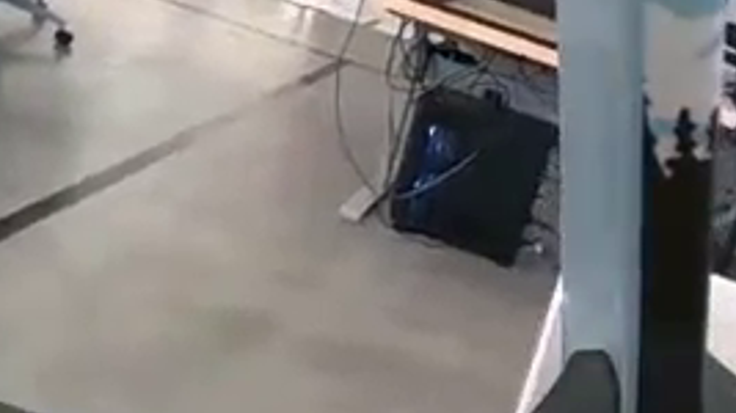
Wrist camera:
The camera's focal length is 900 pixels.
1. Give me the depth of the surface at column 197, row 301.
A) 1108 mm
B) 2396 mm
B
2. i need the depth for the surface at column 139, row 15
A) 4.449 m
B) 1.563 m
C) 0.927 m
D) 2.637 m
A
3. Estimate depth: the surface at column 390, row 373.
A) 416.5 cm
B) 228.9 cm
B
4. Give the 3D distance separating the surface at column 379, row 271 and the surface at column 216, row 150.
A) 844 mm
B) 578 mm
A
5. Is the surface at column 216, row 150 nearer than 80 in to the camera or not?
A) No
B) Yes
A
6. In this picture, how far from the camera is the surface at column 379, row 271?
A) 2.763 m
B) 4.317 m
A
